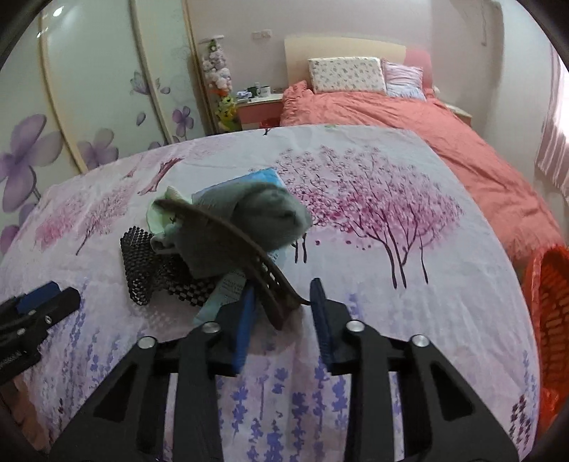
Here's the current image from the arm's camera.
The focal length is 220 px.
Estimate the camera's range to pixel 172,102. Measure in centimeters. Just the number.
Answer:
135
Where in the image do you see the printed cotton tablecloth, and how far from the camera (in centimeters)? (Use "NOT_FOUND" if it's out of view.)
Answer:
391,284, 14 centimeters
